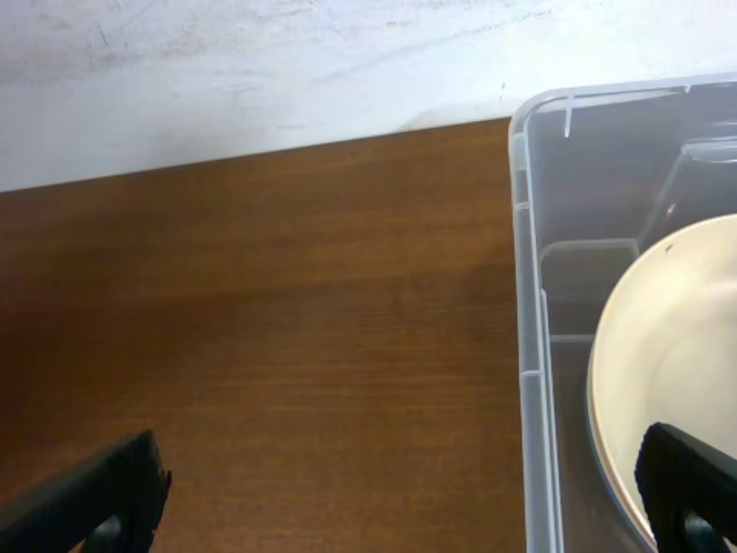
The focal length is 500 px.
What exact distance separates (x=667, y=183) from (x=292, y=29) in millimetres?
287

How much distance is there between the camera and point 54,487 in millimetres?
73

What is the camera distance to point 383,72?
1.341ft

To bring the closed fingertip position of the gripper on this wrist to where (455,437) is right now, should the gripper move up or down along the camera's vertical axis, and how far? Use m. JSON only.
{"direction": "down", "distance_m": 0.070}

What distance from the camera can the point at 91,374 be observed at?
16.59 inches

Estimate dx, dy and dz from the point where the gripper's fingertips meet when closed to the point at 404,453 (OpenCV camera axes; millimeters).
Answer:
(17, 81, 227)

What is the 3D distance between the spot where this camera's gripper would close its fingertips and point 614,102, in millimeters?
230

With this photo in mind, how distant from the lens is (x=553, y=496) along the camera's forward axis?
178 mm

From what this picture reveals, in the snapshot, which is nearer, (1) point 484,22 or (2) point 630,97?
(2) point 630,97

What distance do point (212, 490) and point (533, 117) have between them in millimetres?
313

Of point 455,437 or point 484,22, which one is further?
point 484,22

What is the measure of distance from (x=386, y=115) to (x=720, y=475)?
41.9 cm

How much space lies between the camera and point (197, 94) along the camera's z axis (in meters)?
0.442

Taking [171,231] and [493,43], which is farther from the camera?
[171,231]

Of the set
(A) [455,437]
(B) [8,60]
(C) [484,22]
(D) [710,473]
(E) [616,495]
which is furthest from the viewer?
(B) [8,60]

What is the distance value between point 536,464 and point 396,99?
13.28 inches

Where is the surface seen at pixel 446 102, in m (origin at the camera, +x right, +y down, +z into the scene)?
(0.068, -0.152, 0.430)

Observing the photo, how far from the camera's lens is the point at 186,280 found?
443 mm

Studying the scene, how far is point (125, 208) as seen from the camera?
510 millimetres

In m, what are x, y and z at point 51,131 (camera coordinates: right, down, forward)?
(-0.298, -0.137, 0.491)

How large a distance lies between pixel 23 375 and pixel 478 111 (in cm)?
45.0

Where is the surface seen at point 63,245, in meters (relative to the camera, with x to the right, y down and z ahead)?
(-0.296, -0.031, 0.507)

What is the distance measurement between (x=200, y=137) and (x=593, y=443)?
427mm

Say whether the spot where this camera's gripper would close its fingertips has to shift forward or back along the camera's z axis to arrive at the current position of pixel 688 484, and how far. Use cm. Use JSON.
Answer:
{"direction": "back", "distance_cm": 1.9}

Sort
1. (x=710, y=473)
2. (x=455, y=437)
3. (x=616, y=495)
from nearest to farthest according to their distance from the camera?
(x=710, y=473), (x=616, y=495), (x=455, y=437)

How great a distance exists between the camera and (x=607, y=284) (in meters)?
0.334

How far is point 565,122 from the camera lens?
0.855ft
